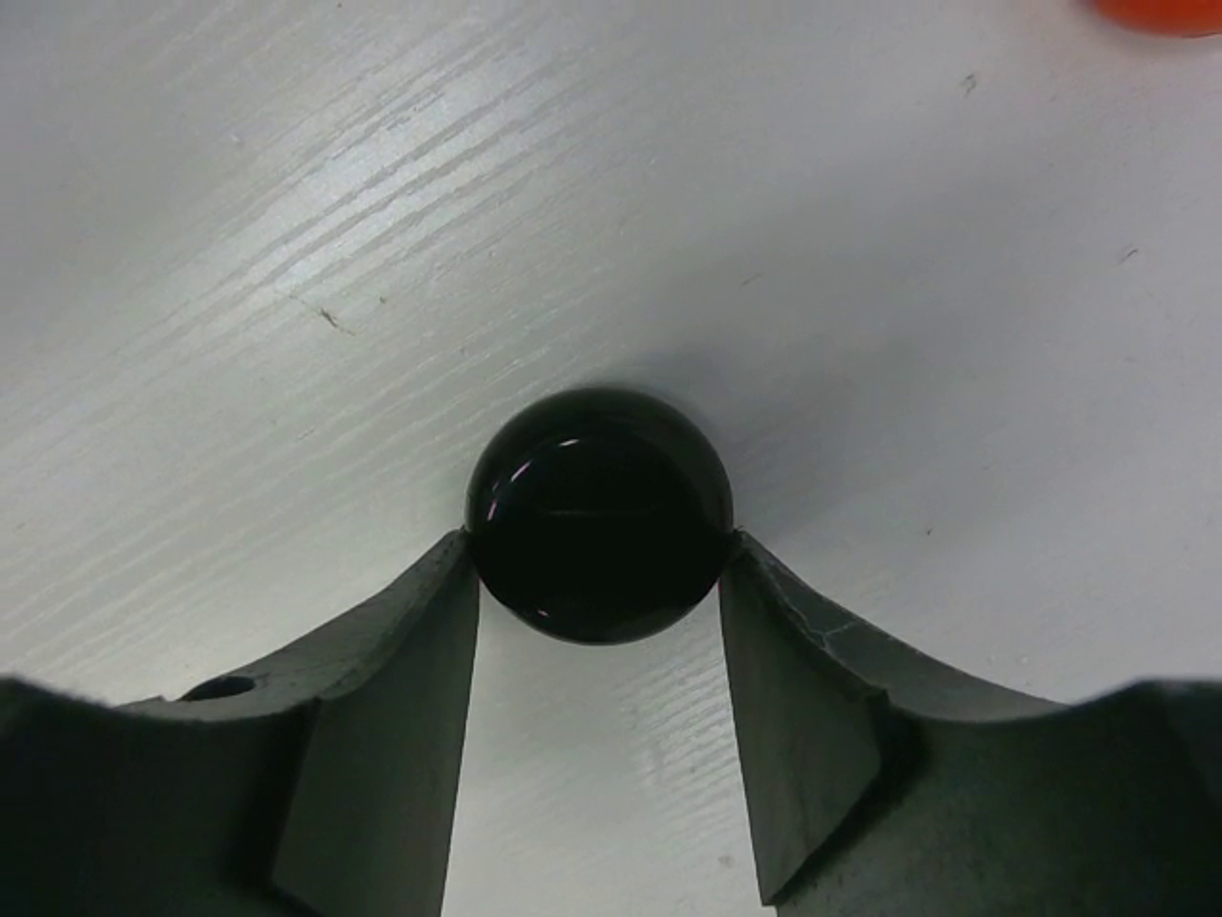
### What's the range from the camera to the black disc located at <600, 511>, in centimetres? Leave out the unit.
12.7

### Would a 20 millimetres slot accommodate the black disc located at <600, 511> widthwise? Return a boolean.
False

